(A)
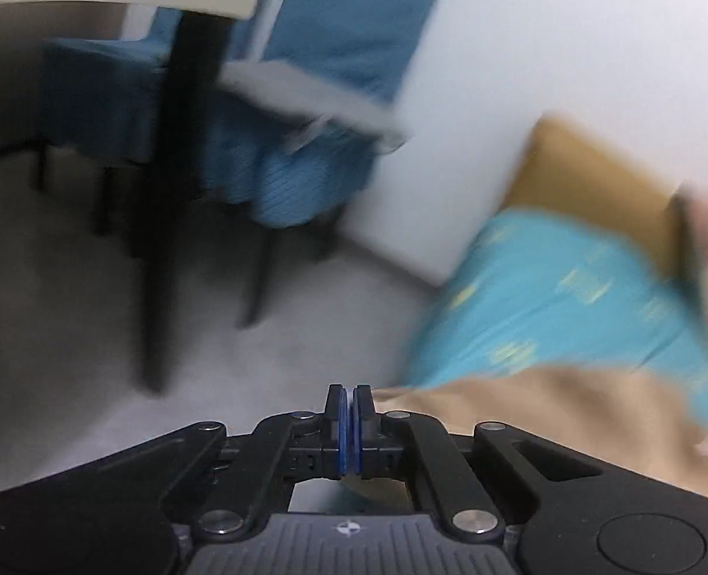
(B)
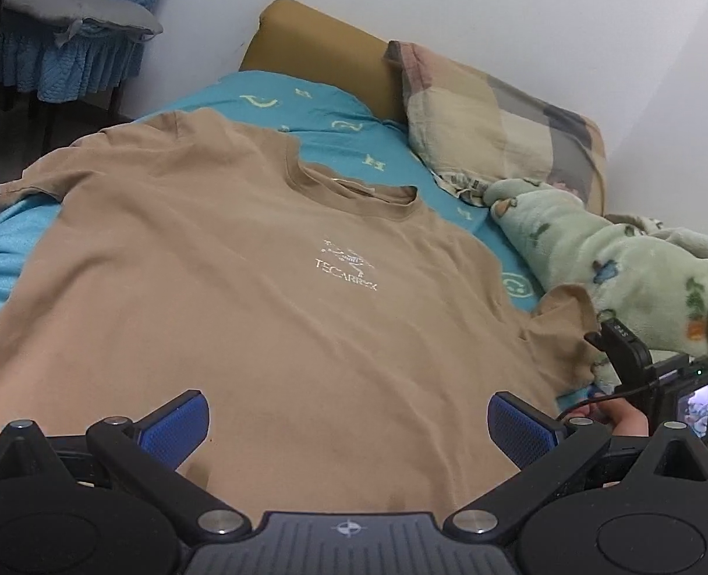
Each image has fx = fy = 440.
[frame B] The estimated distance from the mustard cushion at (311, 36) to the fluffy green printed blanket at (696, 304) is 97 cm.
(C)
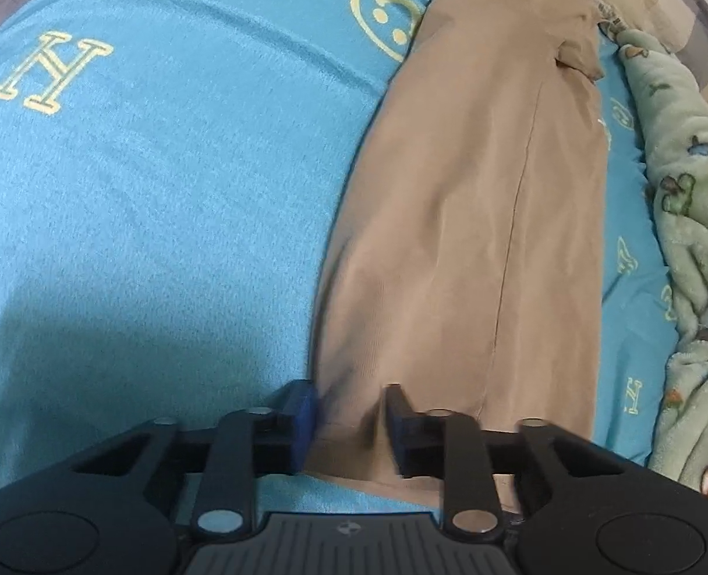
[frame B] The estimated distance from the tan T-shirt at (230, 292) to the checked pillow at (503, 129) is 84 cm.
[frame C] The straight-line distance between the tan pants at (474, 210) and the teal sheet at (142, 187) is 16 cm.
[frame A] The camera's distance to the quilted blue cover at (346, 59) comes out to 89 cm.
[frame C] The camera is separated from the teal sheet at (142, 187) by 15 cm.
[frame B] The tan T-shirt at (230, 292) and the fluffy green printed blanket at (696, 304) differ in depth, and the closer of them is the tan T-shirt.
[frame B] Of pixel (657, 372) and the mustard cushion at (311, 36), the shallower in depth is pixel (657, 372).
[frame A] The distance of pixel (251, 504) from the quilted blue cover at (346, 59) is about 99 cm.
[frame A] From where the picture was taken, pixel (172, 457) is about 8 cm away.
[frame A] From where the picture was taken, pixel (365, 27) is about 85 cm away.
